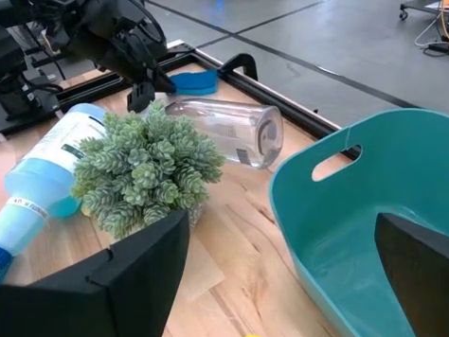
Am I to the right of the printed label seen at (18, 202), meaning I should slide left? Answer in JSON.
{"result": true}
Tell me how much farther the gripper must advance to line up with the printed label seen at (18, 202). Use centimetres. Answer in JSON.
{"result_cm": 21.8}
